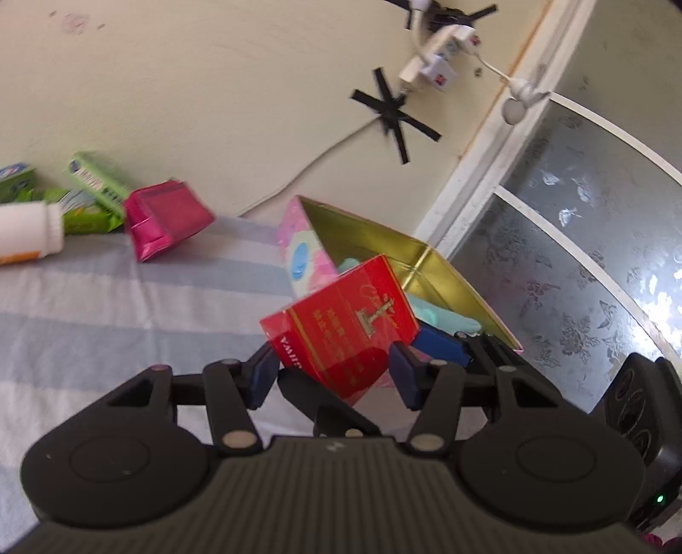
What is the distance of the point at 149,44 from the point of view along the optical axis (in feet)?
0.838

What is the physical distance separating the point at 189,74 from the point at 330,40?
200 millimetres

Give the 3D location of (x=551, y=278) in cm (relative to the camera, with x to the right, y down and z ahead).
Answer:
(44.1, 0.7, 53.0)

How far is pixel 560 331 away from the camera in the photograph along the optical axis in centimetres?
50.5

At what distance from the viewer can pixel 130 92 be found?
0.283 m

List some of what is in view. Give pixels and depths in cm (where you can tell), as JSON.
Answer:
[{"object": "power strip", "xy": [441, 53], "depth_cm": 39.9}, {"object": "frosted window", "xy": [575, 255]}, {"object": "red carton", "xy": [341, 328], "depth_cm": 15.1}, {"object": "striped cloth", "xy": [85, 307], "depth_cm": 19.9}, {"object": "magenta pouch", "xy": [166, 222], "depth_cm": 27.4}, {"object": "white bottle", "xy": [30, 230]}]

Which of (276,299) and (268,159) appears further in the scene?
(268,159)

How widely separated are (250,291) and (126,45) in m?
0.339

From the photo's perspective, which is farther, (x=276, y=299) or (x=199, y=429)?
(x=276, y=299)

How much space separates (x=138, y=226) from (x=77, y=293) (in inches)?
3.65

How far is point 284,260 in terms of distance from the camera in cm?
43.0

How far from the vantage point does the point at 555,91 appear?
502 mm

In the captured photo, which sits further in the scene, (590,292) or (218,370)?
(590,292)

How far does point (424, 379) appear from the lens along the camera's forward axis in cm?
10.2

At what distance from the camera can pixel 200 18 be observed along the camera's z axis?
0.264 metres

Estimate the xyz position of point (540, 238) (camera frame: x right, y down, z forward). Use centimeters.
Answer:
(43.0, -7.5, 55.3)

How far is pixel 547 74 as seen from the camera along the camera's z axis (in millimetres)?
498

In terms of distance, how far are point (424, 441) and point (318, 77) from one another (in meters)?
0.463
